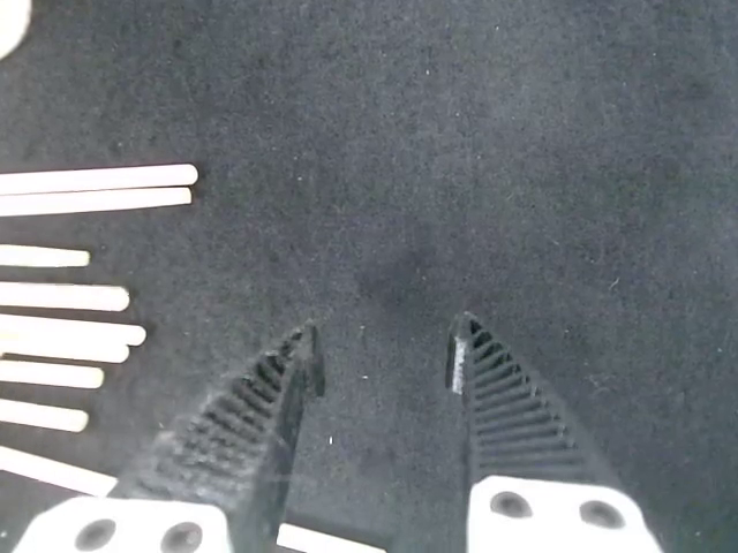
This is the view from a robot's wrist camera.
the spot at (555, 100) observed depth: 0.161 meters
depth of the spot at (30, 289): 0.158 meters
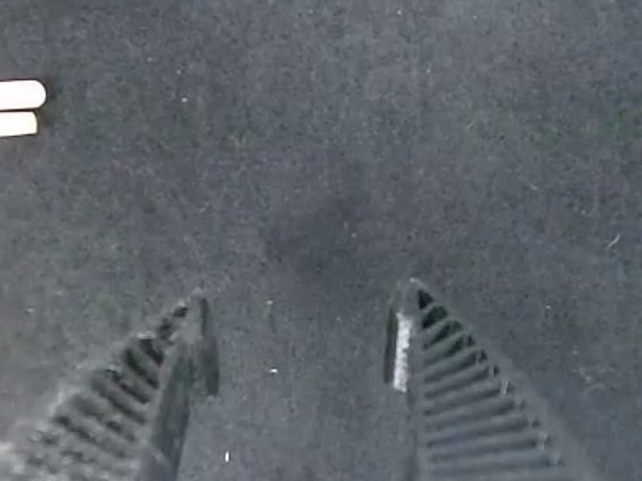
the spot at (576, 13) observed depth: 0.165 meters
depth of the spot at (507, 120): 0.165 meters
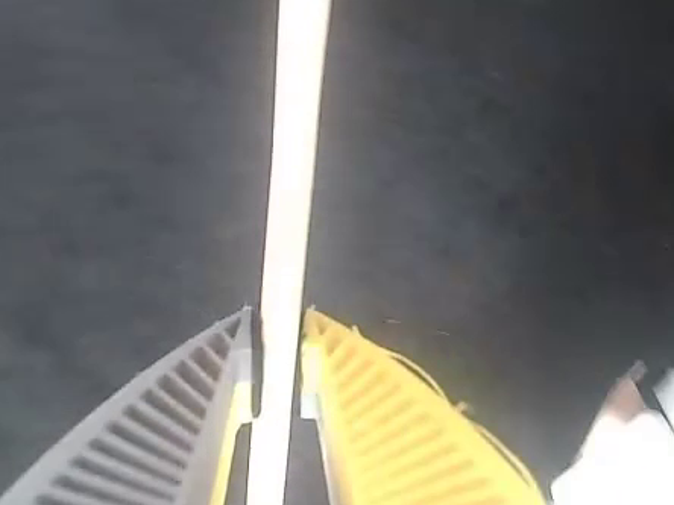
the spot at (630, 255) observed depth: 0.210 meters
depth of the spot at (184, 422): 0.101 meters
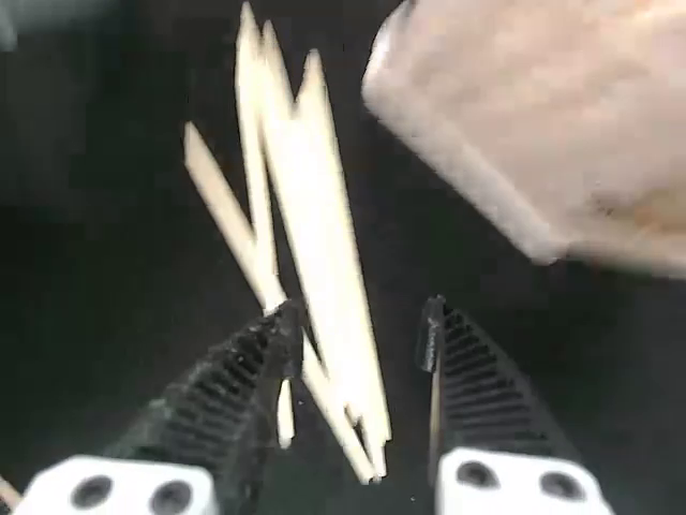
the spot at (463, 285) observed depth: 0.256 meters
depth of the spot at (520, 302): 0.261 meters
